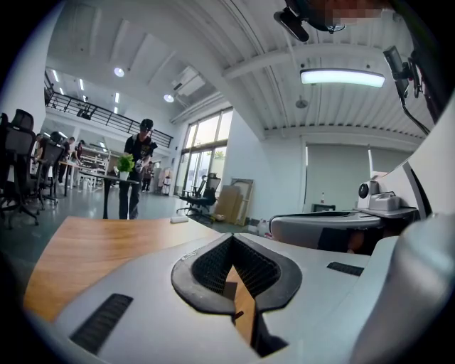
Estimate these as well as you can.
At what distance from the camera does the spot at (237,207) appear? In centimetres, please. 258.5 centimetres
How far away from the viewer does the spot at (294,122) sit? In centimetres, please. 212.0 centimetres
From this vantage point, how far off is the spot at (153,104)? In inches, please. 152.5 inches
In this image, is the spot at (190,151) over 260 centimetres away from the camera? yes
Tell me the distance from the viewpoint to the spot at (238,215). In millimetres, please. 2515 millimetres
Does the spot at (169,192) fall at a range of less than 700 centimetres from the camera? yes
